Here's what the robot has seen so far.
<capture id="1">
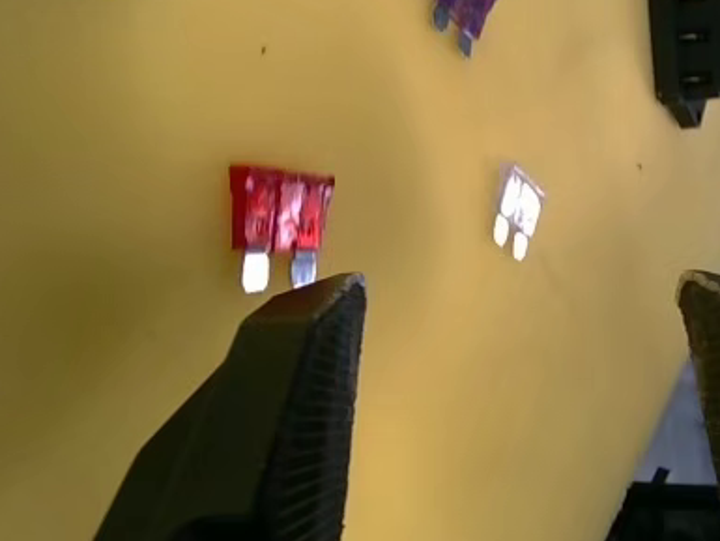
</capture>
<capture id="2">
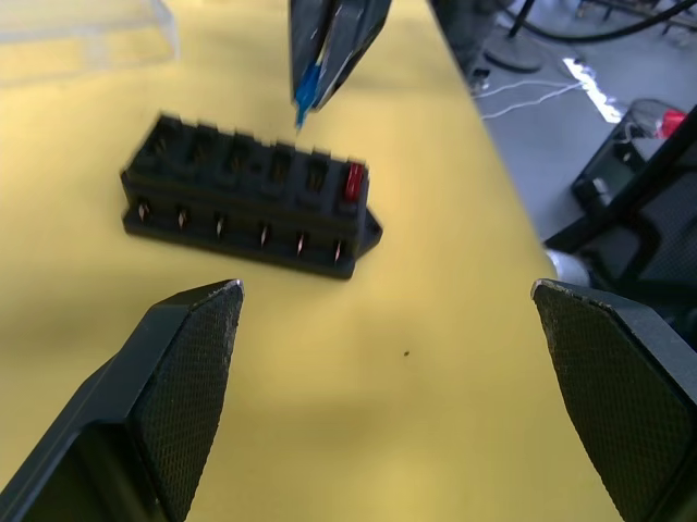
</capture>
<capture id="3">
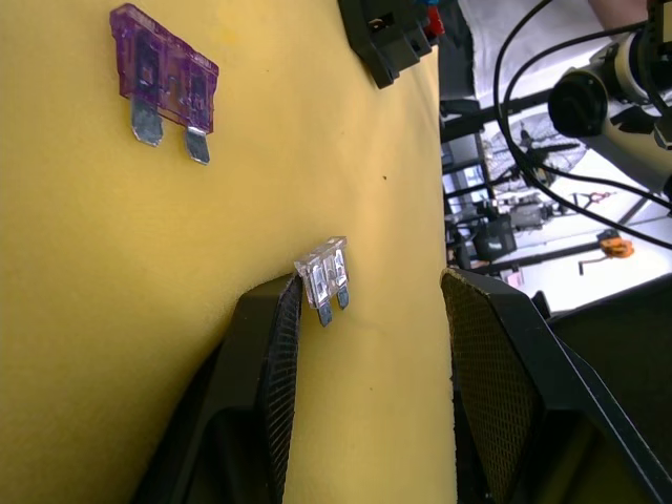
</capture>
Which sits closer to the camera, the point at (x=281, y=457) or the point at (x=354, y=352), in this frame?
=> The point at (x=281, y=457)
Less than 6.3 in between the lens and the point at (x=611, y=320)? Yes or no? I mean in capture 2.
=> Yes
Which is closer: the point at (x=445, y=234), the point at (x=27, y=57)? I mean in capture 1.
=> The point at (x=27, y=57)
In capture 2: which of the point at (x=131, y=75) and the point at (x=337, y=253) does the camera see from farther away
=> The point at (x=131, y=75)
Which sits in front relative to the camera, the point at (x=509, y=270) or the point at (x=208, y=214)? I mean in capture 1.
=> The point at (x=208, y=214)
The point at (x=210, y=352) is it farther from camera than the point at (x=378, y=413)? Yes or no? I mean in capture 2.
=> No
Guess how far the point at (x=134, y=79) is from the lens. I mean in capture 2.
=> Roughly 8.7 in
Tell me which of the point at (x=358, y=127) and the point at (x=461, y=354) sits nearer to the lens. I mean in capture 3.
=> The point at (x=461, y=354)
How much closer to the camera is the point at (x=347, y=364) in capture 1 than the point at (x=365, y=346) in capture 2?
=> 3.0 in
